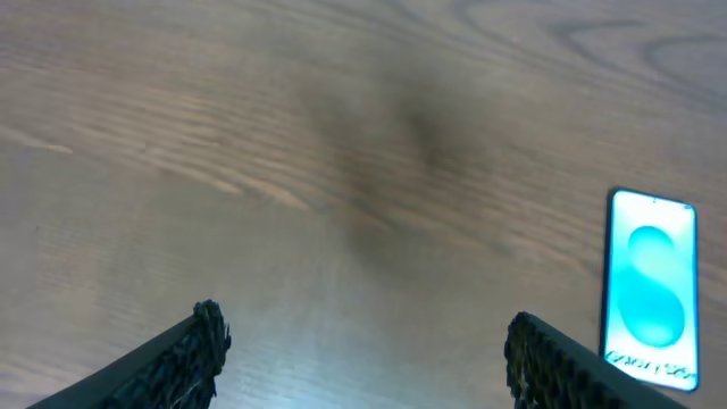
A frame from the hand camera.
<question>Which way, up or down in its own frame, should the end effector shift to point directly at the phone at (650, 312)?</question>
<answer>down</answer>
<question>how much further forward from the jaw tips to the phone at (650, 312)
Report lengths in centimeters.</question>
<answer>16.0cm</answer>
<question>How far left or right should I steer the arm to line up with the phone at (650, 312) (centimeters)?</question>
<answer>23.4cm right</answer>
